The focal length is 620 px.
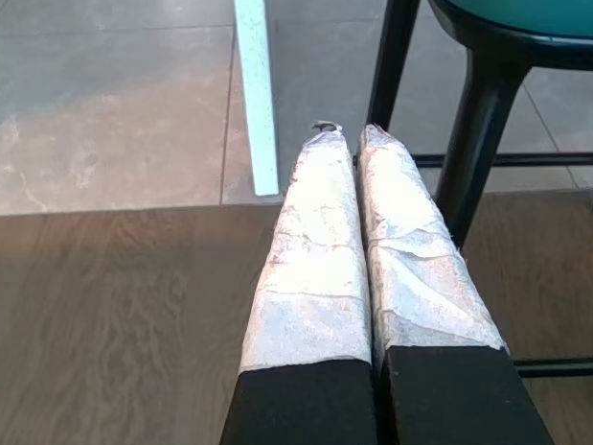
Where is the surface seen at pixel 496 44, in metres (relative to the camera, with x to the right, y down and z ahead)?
(0.135, -0.119, 0.410)

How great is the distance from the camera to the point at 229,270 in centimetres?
99.0

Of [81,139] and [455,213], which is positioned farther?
[81,139]

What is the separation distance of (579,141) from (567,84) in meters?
0.19

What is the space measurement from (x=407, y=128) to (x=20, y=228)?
0.74 metres

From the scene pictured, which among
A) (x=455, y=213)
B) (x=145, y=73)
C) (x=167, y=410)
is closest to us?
(x=455, y=213)

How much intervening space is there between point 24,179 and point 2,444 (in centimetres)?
50.5

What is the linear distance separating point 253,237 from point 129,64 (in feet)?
2.06

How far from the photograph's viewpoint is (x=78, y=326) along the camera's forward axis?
932mm

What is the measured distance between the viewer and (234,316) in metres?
0.93

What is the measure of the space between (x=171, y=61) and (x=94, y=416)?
2.794 ft

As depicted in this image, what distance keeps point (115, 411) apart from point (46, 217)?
401 mm

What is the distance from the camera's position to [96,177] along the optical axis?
114.6cm

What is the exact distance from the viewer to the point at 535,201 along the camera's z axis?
107.4 centimetres

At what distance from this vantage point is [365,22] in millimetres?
1503

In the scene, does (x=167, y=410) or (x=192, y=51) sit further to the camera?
(x=192, y=51)

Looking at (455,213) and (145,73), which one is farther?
(145,73)

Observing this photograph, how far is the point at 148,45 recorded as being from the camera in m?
1.47

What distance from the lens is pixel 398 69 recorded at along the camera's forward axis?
2.617 ft

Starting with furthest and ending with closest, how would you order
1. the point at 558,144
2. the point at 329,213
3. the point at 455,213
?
the point at 558,144 > the point at 455,213 > the point at 329,213

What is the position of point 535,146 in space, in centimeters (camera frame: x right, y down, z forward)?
(45.5, -14.5, 117.5)

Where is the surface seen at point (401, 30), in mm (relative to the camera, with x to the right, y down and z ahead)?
(129, -235, 748)

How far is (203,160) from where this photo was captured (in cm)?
117.3
